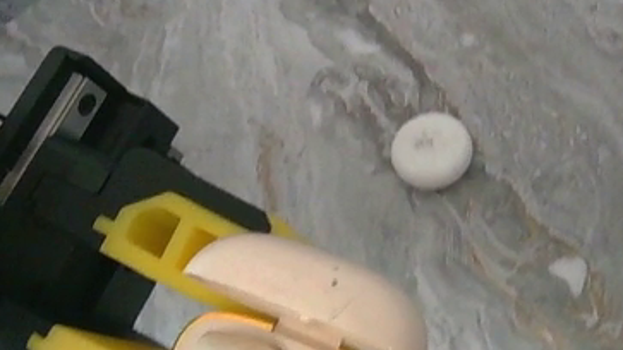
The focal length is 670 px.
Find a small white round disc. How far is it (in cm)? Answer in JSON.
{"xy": [431, 148], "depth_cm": 39.9}
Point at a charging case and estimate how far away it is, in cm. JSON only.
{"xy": [320, 307], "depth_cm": 12.5}
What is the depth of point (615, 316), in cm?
34.0
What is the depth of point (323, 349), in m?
0.139
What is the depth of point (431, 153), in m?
0.398
